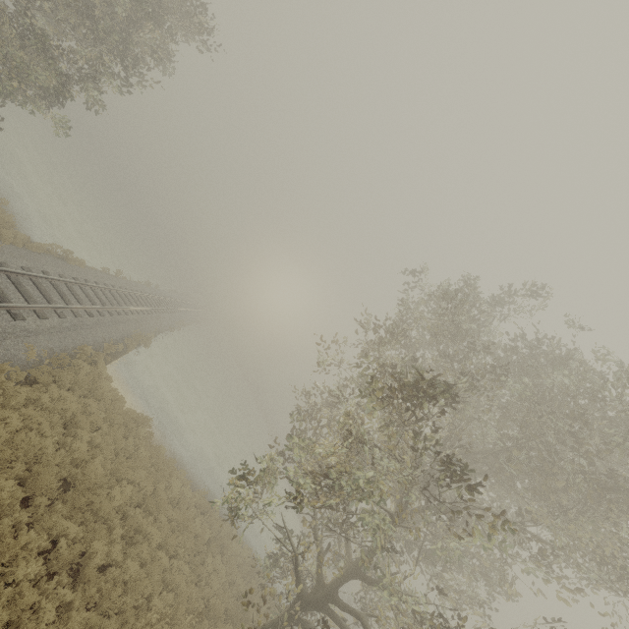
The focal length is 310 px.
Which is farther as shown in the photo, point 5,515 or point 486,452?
point 486,452

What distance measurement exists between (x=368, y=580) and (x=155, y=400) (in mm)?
15364

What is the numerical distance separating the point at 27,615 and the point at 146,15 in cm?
1747

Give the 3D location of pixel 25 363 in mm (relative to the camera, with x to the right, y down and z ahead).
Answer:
(-9218, 1549, 10016)

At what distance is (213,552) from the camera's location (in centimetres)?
1378

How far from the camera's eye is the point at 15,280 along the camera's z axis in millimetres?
11719

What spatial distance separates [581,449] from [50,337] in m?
18.1

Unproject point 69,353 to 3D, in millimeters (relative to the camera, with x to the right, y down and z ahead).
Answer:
(-9898, 1567, 12695)

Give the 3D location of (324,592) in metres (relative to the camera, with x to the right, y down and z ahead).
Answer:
(0.34, 9.07, 10.27)

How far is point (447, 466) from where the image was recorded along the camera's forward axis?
20.4ft

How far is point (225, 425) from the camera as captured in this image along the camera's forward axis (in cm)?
3359

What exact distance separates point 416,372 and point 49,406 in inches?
450

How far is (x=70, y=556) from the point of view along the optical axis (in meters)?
7.48

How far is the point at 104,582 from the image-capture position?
8.30 m

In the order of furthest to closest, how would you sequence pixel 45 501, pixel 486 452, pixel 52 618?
1. pixel 486 452
2. pixel 45 501
3. pixel 52 618

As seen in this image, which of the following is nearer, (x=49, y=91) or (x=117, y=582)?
(x=117, y=582)

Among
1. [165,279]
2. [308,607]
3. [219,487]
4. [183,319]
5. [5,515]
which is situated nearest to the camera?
[5,515]

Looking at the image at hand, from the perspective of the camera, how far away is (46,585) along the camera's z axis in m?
6.86

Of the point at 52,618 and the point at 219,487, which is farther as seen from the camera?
the point at 219,487
